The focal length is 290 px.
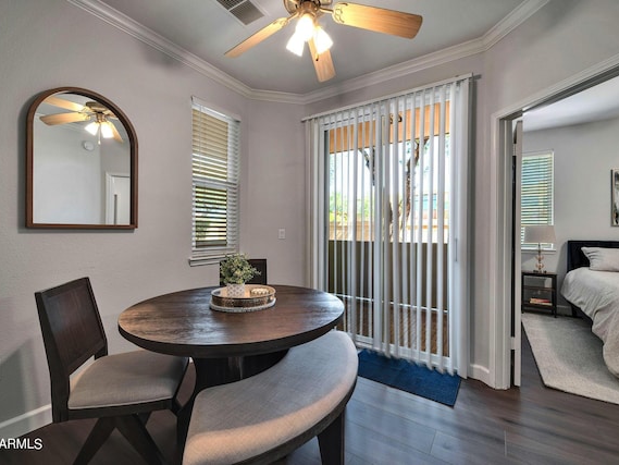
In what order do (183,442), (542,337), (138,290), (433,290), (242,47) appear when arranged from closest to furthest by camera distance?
(183,442) → (242,47) → (138,290) → (433,290) → (542,337)

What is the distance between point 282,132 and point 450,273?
7.37 ft

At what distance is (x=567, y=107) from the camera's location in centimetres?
349

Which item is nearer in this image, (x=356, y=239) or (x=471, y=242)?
(x=471, y=242)

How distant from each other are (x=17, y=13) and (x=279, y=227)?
7.73ft

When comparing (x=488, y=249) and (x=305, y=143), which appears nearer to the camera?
(x=488, y=249)

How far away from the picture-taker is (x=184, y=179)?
252cm

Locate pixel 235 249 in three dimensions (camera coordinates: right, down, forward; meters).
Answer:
(-0.78, 0.18, 3.03)

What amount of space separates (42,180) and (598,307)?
15.1 ft

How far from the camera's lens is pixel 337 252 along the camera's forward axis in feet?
9.96

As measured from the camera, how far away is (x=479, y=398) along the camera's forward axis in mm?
2012

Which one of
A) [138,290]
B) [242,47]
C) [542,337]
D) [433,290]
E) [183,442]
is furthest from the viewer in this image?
[542,337]

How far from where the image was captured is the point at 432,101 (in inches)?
95.1

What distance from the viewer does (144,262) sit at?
2222 mm

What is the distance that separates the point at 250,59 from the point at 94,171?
1577mm

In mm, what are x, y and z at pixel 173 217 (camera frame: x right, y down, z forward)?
(-1149, -129, 2435)

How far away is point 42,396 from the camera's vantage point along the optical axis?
1.74 meters

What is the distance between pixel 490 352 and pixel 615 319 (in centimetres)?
120

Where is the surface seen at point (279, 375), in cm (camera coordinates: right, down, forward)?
(-13, 63, 127)

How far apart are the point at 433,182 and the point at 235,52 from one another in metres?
1.81

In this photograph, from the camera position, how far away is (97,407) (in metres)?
1.18

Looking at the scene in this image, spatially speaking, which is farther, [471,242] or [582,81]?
[471,242]

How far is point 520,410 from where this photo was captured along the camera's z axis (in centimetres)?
188
